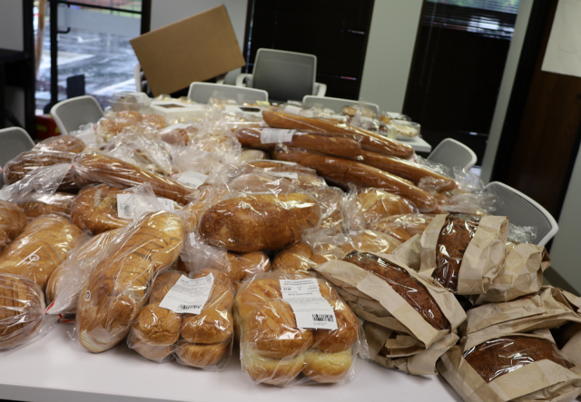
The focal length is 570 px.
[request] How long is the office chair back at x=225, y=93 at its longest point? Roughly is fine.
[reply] 0.4 meters
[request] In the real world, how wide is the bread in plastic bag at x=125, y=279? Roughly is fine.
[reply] 0.1 meters
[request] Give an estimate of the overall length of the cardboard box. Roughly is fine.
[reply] 0.5 meters
